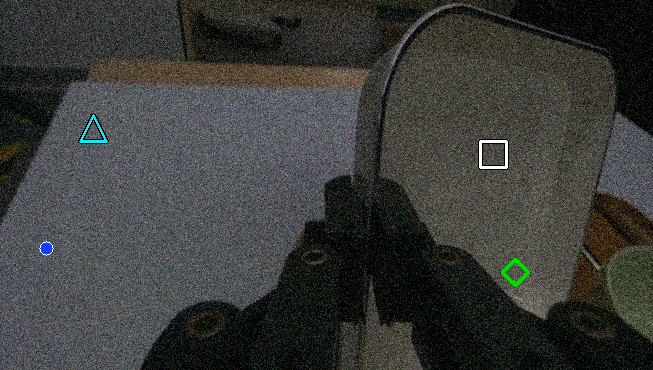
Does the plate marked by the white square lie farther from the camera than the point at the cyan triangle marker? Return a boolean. False
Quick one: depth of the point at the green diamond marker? It's 19.2 cm away.
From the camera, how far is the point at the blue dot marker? The point at the blue dot marker sits about 23.2 cm away.
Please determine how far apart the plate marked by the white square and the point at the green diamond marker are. Best guess: 7.0 cm.
